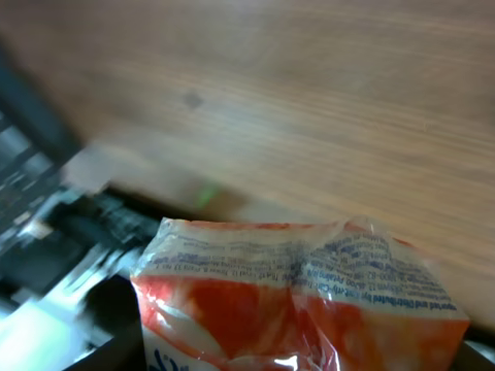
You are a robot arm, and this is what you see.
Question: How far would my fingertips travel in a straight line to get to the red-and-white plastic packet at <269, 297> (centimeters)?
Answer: The red-and-white plastic packet at <269, 297> is 3.2 cm away.

